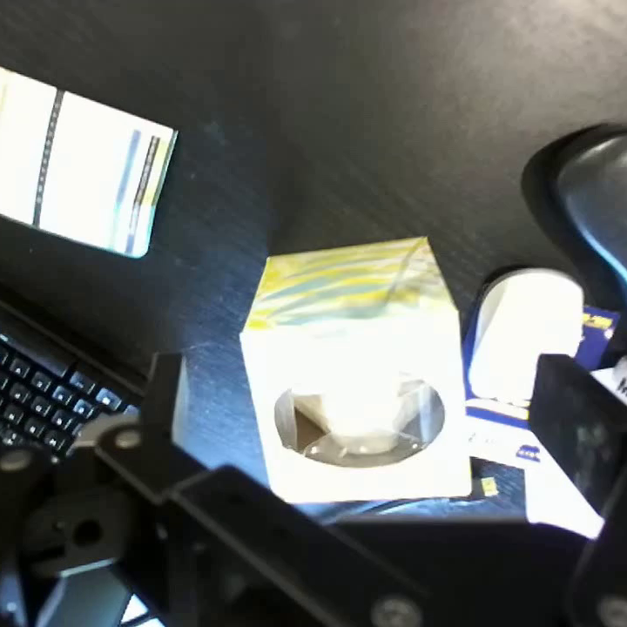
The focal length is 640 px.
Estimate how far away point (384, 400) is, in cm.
34.1
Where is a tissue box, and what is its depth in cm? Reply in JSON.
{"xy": [353, 358], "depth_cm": 32.9}
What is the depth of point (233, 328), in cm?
48.4
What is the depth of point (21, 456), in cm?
10.7
